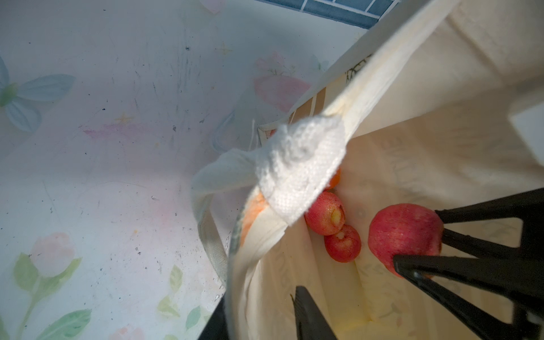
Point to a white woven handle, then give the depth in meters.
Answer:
(300,168), 0.063 meters

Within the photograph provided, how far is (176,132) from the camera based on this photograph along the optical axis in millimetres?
285

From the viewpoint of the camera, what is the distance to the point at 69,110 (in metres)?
0.249

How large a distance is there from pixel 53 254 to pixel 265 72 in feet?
1.234

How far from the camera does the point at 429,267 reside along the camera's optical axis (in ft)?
0.377

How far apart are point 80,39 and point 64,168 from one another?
0.169 meters

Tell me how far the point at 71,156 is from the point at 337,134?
0.321 meters

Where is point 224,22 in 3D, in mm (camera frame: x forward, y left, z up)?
(344, 79, 259)

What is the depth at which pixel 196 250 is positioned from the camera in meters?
0.267

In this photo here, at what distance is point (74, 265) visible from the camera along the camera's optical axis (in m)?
0.225

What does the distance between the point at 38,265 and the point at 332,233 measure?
0.348 meters

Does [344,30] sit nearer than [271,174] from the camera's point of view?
No

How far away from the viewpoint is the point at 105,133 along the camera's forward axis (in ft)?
0.844

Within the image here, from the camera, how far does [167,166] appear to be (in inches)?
10.79

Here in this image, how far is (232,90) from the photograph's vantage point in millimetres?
326

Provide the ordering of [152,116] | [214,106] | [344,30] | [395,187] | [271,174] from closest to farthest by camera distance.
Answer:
[271,174]
[395,187]
[152,116]
[214,106]
[344,30]

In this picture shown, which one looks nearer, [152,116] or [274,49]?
[152,116]

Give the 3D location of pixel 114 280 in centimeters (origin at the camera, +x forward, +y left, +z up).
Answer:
(23.4, 18.5, -11.2)
